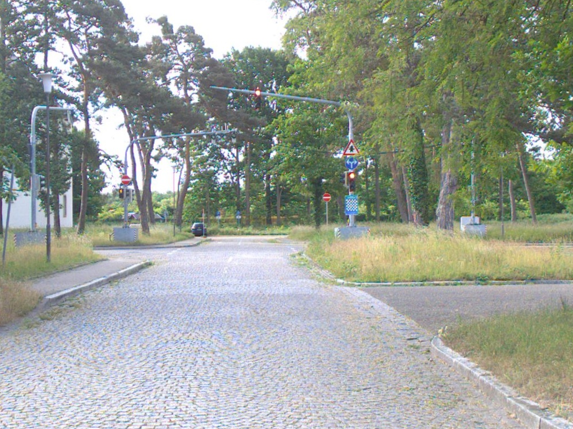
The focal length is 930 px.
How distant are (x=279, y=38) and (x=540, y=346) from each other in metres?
6.37

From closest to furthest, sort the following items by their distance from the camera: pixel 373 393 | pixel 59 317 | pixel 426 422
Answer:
pixel 426 422 → pixel 373 393 → pixel 59 317

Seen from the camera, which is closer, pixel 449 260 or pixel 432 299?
pixel 432 299

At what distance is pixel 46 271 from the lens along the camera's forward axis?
81.6ft

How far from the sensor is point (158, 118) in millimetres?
63030

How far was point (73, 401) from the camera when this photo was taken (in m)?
7.93

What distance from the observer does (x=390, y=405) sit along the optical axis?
7770 millimetres

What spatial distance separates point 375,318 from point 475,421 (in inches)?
305

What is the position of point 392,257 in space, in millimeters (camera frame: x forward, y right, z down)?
(27039, 3084, 1200)

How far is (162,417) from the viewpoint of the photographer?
7.31 m

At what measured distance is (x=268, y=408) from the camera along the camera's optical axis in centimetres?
753

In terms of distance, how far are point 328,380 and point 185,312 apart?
6.69 metres

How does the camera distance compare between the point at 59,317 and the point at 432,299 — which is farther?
the point at 432,299

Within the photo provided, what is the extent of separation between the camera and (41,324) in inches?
571

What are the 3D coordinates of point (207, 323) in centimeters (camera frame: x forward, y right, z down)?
(1358, -116, 153)

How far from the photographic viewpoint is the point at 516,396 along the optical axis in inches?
315

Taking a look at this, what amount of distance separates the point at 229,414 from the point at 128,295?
12402mm

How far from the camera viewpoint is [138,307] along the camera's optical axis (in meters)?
16.7

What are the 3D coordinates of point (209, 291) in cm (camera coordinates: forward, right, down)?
(1969, -164, 157)

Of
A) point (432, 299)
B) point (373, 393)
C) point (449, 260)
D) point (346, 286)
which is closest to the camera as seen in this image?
point (373, 393)

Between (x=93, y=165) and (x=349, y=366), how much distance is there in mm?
52804

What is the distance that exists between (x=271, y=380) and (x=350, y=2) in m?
5.12

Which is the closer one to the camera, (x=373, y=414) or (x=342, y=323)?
(x=373, y=414)
